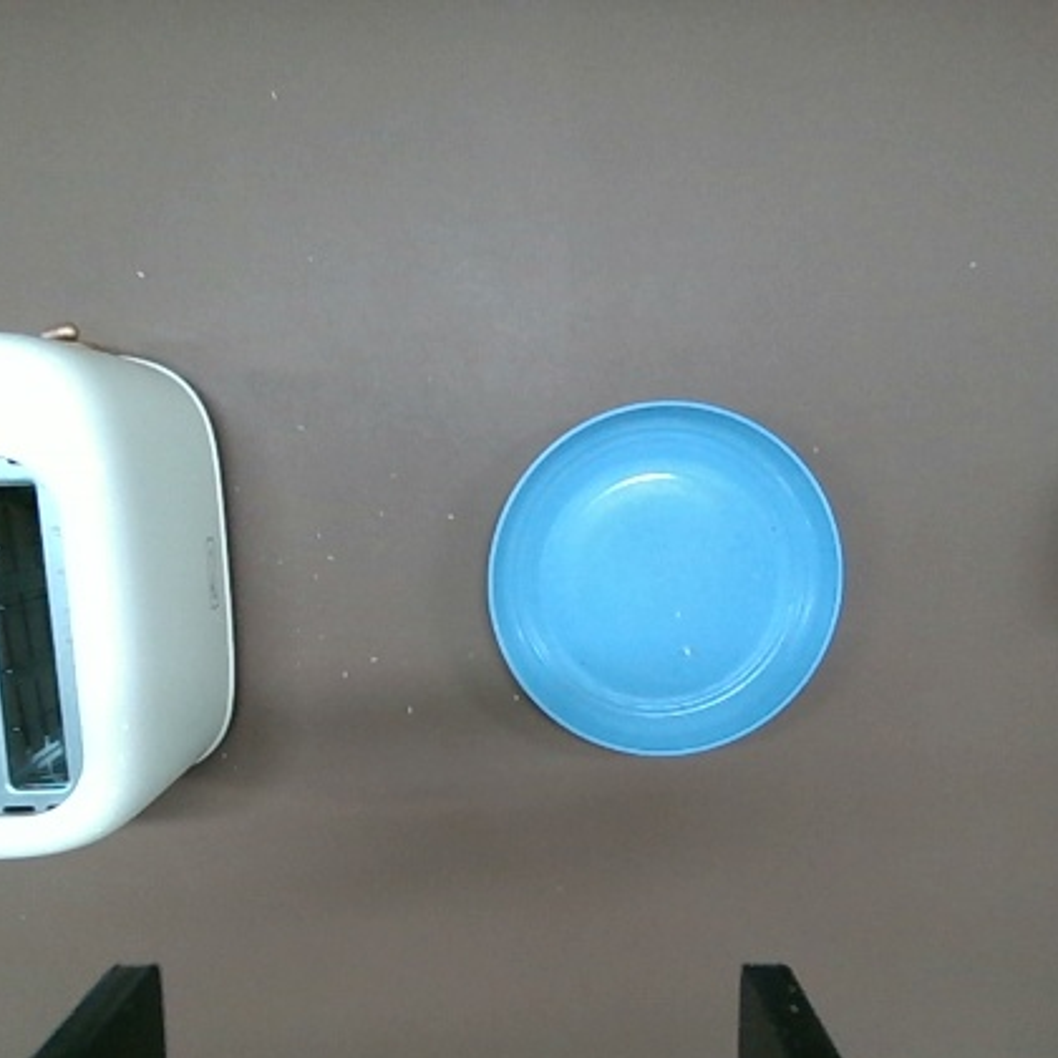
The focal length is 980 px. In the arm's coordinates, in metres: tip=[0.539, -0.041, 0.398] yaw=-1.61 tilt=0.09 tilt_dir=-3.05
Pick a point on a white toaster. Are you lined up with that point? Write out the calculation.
White toaster: pixel (13, 492)
Where the gripper would land: (490, 607)
Gap right in the picture ≈ -0.197 m
Gap up in the picture ≈ 0.074 m
Picture right, in the arm's axes = (cos(yaw), sin(yaw)) = (cos(-1.61), sin(-1.61)) = (-0.039, -0.999)
Picture up, in the arm's axes = (-sin(yaw), cos(yaw)) = (0.999, -0.039)
Move = gap right × picture right + gap up × picture up = -0.197 × (-0.039, -0.999) + 0.074 × (0.999, -0.039) = (0.082, 0.194) m
Goal = tip + move = (0.539, -0.041) + (0.082, 0.194) = (0.621, 0.153) m
Length of the move = √(0.082² + 0.194²) = 0.211 m
Lined up (within 0.02 m)? 0.211 ≥ 0.02, so no
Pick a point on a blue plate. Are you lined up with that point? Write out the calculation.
Blue plate: pixel (668, 565)
Where the gripper would land: (490, 607)
Gap right in the picture ≈ 0.102 m
Gap up in the picture ≈ 0.019 m
Picture right, in the arm's axes = (cos(yaw), sin(yaw)) = (cos(-1.61), sin(-1.61)) = (-0.039, -0.999)
Picture up, in the arm's axes = (-sin(yaw), cos(yaw)) = (0.999, -0.039)
Move = gap right × picture right + gap up × picture up = 0.102 × (-0.039, -0.999) + 0.019 × (0.999, -0.039) = (0.015, -0.103) m
Goal = tip + move = (0.539, -0.041) + (0.015, -0.103) = (0.554, -0.144) m
Length of the move = √(0.015² + (-0.103)²) = 0.104 m
Lined up (within 0.02 m)? 0.104 ≥ 0.02, so no
